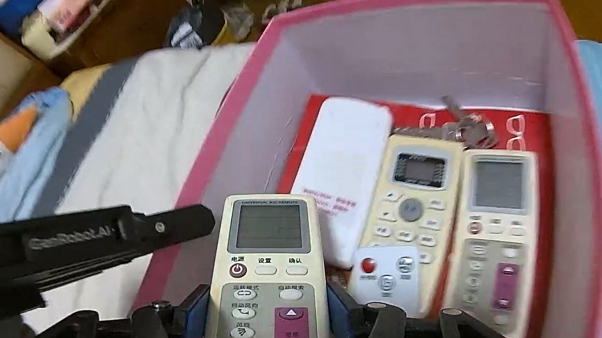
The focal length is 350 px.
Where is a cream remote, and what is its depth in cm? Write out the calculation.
Location: (267, 287)
Opposite edges: (210, 291), (326, 291)
Size in the image = 326 - 210 = 116 px
Real size ≈ 4.2 cm
Distance from the camera = focal length · real size / size in the image = 350 · 4.2 / 116 = 12.7 cm
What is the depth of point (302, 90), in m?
0.27
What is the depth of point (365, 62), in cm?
23.8
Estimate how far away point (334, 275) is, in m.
0.22
